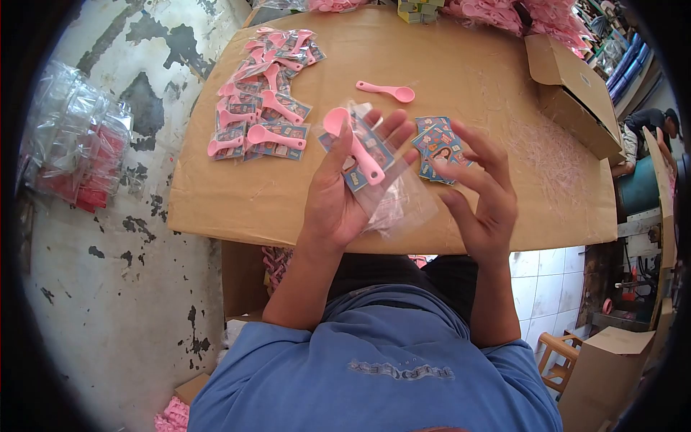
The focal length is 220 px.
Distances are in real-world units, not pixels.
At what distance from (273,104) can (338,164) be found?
25.1 centimetres

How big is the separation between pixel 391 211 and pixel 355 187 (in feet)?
0.310

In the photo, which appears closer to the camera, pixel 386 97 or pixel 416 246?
pixel 416 246

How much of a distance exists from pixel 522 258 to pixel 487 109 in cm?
120.8

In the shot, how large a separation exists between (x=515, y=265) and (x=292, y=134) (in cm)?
139.7

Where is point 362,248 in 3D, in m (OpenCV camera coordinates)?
(0.013, 0.058, 0.338)

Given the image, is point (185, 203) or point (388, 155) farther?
point (185, 203)

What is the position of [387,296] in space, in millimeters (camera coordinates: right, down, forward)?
(63, 163, 397)

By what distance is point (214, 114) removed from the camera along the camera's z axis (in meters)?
0.421

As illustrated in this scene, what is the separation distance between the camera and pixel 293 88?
1.320 ft

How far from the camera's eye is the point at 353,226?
254mm

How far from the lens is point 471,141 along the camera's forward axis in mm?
179

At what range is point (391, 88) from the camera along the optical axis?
0.361 metres

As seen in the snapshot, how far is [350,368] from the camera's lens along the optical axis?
20.1 centimetres

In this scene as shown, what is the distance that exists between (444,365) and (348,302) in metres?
0.248

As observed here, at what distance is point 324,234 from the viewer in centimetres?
24.7

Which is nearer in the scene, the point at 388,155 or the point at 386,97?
the point at 388,155

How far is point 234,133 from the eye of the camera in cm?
37.8

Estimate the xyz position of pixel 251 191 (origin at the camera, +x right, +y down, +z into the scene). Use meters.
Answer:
(-0.184, -0.034, 0.369)

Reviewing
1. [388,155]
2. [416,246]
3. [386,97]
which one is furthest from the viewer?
[386,97]

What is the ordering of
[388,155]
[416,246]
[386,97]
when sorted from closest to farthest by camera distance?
[388,155] < [416,246] < [386,97]

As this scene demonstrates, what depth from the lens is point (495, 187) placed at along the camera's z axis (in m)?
0.168

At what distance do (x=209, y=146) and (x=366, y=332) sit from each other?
18.61 inches
